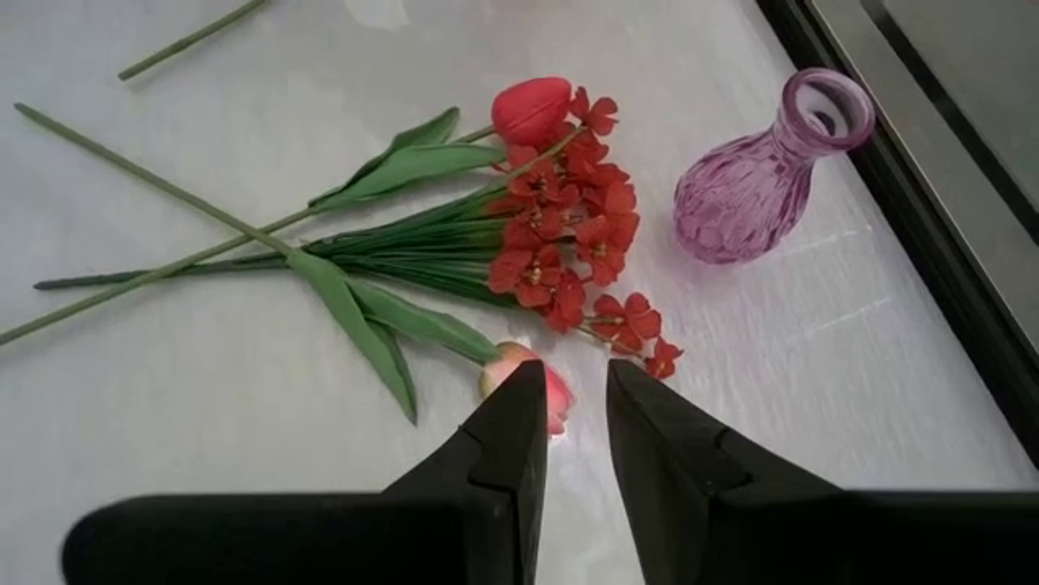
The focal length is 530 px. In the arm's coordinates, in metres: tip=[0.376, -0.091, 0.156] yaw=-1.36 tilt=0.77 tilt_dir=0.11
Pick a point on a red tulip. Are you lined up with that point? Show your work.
Red tulip: pixel (534, 111)
Going straight down, the gripper lands at: (516, 461)
Gap right in the image: about 0.005 m
Gap up in the image: about 0.178 m
Image right, in the arm's axes = (cos(yaw), sin(yaw)) = (cos(-1.36), sin(-1.36)) = (0.209, -0.978)
Image up, in the arm's axes = (-sin(yaw), cos(yaw)) = (0.978, 0.209)
Move = gap right * image right + gap up * image up = 0.005 * (0.209, -0.978) + 0.178 * (0.978, 0.209) = (0.175, 0.032) m
Goal = tip + move = (0.376, -0.091) + (0.175, 0.032) = (0.551, -0.059) m
Length of the move = sqrt(0.175^2 + 0.032^2) = 0.178 m
Lined up (within 0.02 m)? 0.178 >= 0.02, so no
